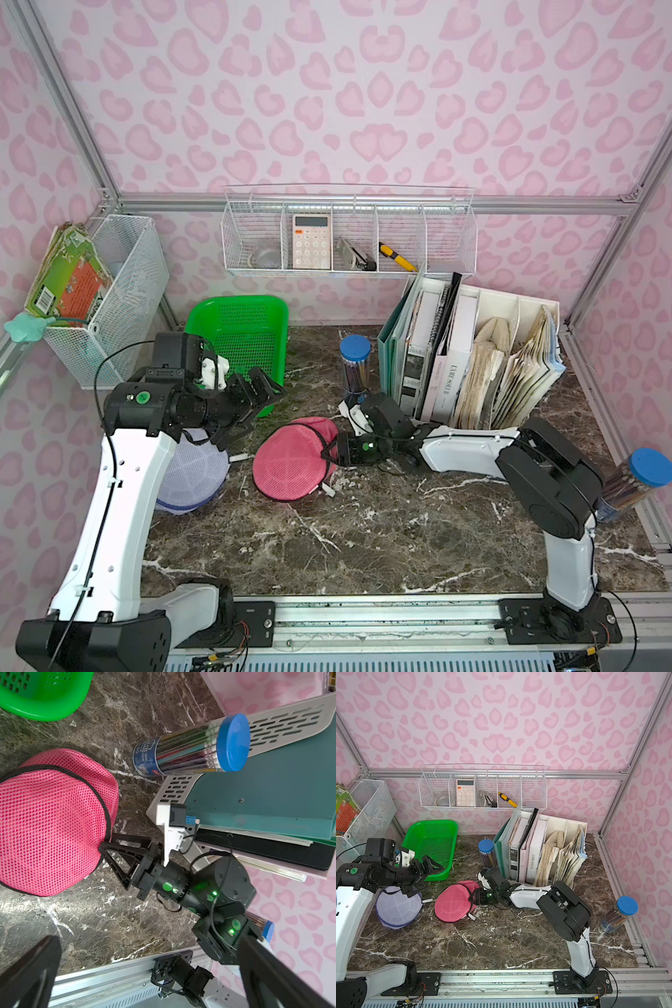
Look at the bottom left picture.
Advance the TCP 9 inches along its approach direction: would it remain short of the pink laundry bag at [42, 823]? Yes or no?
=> No.
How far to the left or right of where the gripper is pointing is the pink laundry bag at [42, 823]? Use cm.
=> Left by 13.9 centimetres.
